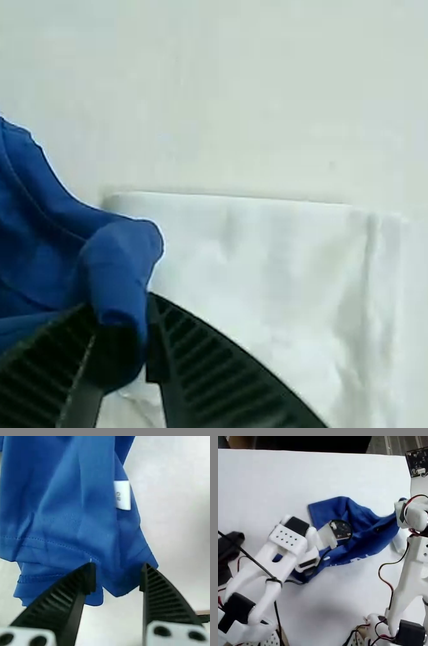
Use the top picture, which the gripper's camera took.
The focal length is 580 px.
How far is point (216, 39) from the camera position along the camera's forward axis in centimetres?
36.4

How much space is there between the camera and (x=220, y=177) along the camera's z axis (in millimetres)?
339

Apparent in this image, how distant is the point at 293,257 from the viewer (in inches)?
12.56

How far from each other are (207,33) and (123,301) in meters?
0.27

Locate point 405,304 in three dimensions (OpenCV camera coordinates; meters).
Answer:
(0.114, 0.054, 0.356)

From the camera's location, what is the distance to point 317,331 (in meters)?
0.31

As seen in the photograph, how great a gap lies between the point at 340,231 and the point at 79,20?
194mm

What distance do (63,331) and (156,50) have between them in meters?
0.26

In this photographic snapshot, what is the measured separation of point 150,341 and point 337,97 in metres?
0.29

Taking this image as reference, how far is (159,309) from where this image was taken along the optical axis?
13.3 cm

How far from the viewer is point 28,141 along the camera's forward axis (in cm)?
29.3

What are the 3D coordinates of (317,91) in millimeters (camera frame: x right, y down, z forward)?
(66, -78, 378)

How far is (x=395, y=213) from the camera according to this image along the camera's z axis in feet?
1.10

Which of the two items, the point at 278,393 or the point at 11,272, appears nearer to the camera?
the point at 278,393

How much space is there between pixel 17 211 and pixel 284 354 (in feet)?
0.51

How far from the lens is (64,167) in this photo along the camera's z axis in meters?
0.31

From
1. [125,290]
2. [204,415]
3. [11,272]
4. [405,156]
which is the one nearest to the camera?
[204,415]

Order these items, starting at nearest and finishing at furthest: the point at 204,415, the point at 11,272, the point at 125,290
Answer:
the point at 204,415
the point at 125,290
the point at 11,272

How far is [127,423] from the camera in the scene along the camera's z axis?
0.29m

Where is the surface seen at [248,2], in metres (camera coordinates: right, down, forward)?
(0.022, -0.137, 0.380)

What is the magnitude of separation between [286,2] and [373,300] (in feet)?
0.66

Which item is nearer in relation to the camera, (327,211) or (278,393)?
(278,393)

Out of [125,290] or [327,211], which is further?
[327,211]
